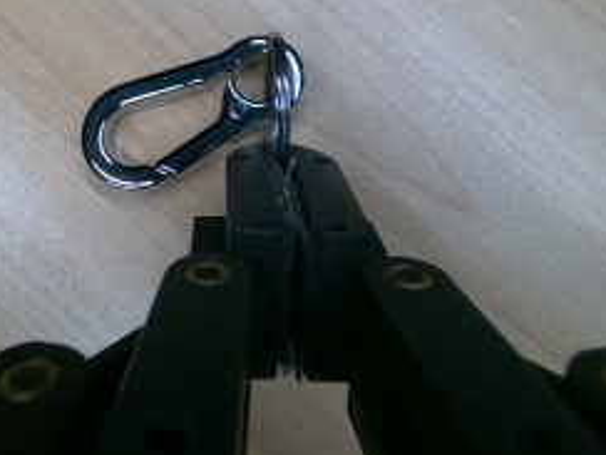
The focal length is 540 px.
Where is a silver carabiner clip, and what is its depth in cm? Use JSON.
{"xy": [247, 115], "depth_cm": 11.0}
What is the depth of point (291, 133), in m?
0.109
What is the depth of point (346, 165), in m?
0.116
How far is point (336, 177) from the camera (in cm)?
8.9
